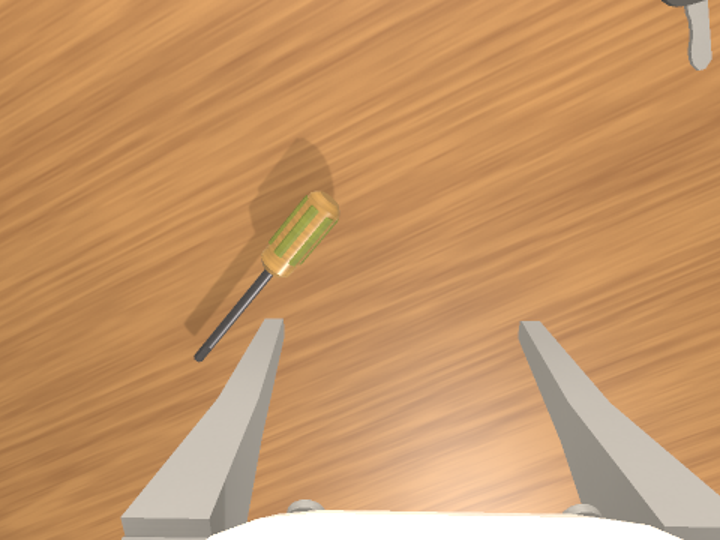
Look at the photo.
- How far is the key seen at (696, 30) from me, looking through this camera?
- approx. 8.4 in
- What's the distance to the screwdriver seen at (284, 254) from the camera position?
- approx. 9.3 in
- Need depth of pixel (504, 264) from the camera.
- approx. 10.0 in
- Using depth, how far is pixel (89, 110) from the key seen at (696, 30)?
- approx. 9.6 in
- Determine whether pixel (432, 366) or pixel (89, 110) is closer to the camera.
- pixel (89, 110)
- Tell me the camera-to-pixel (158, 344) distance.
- approx. 10.7 in
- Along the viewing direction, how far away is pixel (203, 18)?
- approx. 8.6 in
